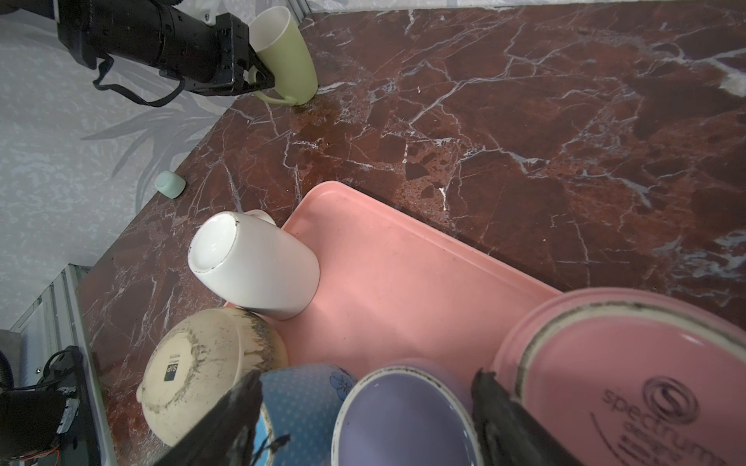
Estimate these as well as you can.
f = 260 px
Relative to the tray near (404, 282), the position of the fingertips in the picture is lower.
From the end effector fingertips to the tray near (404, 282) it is 16 centimeters.
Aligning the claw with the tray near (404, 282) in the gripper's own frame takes 4 centimeters to the right and 6 centimeters down.
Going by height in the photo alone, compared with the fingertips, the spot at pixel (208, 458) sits lower.
